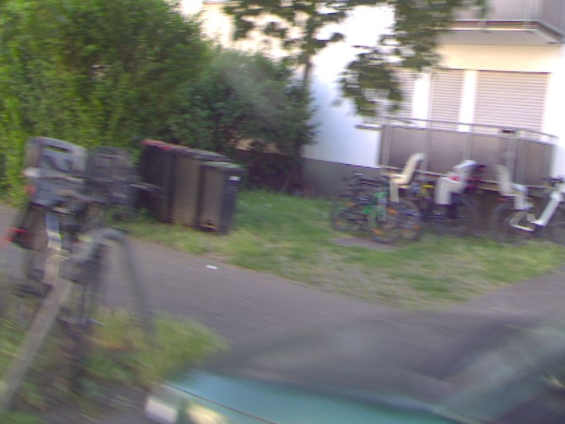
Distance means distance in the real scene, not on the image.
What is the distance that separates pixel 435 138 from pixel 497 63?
220 centimetres

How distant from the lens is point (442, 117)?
13.8 metres

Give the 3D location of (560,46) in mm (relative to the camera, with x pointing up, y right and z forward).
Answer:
(2921, 5112, 11910)

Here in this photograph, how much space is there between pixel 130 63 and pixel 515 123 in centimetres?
727

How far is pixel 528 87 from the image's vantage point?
41.1ft

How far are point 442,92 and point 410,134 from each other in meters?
1.75

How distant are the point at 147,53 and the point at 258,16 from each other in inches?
109

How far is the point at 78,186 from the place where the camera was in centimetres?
455

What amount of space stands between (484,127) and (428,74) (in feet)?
23.4

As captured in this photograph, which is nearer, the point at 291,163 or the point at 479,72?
the point at 479,72

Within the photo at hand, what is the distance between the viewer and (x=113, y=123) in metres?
8.97

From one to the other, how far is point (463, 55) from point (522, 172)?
3221 millimetres

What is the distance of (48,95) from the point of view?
30.6 ft

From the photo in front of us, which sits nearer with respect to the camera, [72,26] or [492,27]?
[72,26]

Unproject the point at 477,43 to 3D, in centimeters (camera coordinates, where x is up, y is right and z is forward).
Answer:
(316, 379, 1280)

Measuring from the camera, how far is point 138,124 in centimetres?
924

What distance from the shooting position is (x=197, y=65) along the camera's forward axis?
9.40 m

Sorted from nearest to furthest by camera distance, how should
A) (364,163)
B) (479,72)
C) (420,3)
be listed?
(420,3)
(479,72)
(364,163)

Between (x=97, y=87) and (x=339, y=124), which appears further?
(x=339, y=124)

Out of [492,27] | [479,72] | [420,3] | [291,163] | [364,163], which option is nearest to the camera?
[420,3]

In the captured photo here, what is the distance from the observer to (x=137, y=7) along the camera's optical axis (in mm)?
9613

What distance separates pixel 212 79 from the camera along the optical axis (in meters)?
13.6

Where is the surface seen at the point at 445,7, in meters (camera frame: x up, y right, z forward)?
(1.83, 1.51, 6.13)
